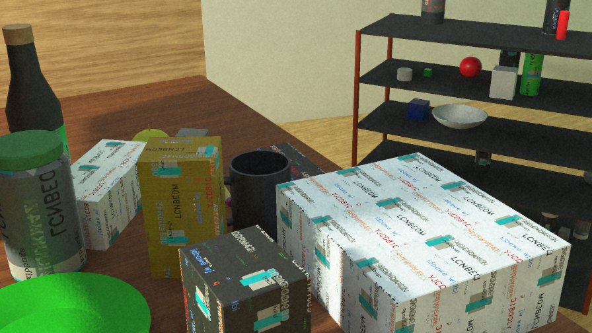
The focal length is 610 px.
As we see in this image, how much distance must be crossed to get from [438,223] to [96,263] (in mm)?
364

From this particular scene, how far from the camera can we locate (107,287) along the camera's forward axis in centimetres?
60.2

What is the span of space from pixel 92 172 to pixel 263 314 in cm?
38.6

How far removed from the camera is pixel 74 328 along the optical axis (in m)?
0.562

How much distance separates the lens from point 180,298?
1.990ft

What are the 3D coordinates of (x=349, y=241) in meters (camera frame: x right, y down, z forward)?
(0.047, 0.066, 0.541)

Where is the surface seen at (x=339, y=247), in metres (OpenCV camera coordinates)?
(0.038, 0.070, 0.534)

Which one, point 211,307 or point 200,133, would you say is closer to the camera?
point 211,307

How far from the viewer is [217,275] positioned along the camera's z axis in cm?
42.8

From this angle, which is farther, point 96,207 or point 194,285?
point 96,207

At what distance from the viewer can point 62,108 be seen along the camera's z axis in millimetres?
1112

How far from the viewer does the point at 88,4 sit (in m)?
1.127

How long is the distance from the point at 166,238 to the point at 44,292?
0.416 ft

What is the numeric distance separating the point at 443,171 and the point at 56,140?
1.312 feet

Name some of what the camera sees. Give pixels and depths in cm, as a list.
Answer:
- box (180, 197): 59.5 cm
- jar (38, 206): 58.7 cm
- mug (256, 189): 65.5 cm

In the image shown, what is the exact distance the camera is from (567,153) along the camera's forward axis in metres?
1.850

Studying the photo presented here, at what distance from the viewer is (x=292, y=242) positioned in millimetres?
633

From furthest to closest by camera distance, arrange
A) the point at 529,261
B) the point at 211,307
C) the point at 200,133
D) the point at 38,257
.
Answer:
the point at 200,133, the point at 38,257, the point at 529,261, the point at 211,307
